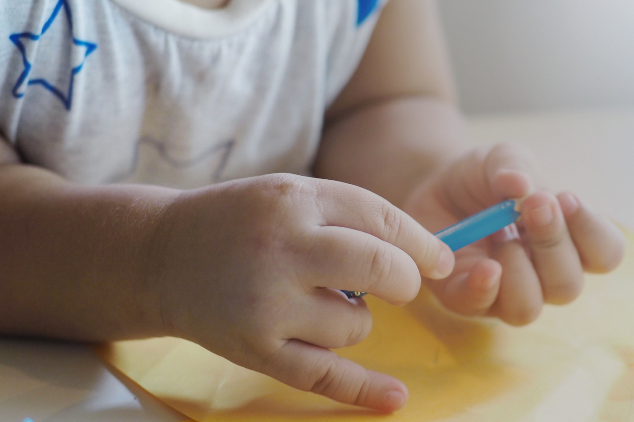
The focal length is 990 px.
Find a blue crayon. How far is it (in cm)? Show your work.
Position in the image: (470, 230)
Endpoints: (346, 295), (515, 207)
Span in pixels = sqrt((515 - 346)^2 + (295 - 207)^2) = 191 px
Real span: about 5.8 cm
Depth = focal length * real span / span in pixels = 990 * 5.8 / 191 = 30.1 cm
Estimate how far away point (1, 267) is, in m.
0.282
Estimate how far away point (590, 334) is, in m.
0.311
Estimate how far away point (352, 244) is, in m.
0.260
